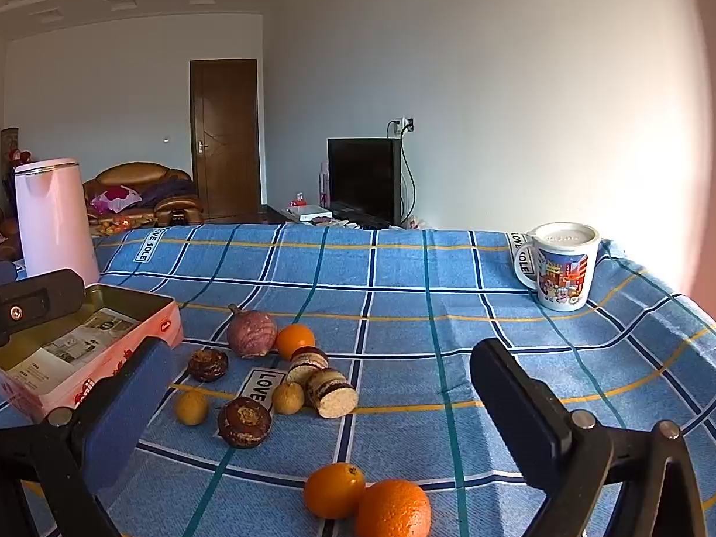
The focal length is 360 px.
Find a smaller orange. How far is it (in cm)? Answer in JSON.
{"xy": [295, 336], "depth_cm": 32.9}
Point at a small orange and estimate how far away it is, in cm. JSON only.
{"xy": [392, 520], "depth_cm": 12.8}
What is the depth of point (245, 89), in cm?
433.8
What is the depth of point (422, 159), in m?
1.743
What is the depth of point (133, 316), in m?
0.396
